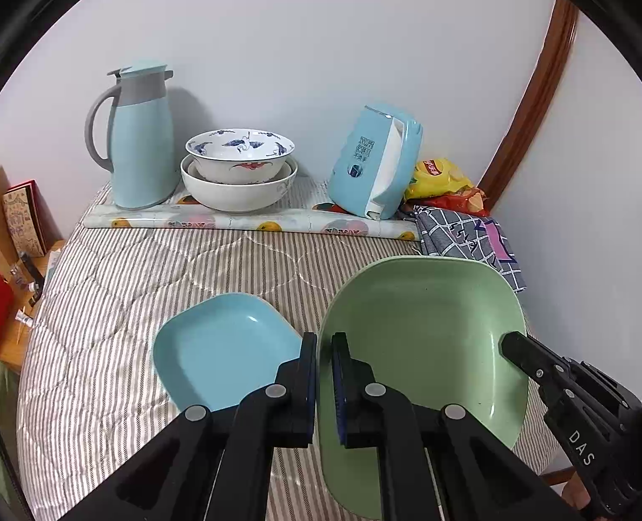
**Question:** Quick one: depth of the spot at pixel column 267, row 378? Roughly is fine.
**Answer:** approx. 24cm

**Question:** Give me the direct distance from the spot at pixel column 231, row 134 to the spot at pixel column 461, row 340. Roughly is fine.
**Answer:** approx. 48cm

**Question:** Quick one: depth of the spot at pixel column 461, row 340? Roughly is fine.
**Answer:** approx. 15cm

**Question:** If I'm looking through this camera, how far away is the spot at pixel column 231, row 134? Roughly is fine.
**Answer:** approx. 43cm

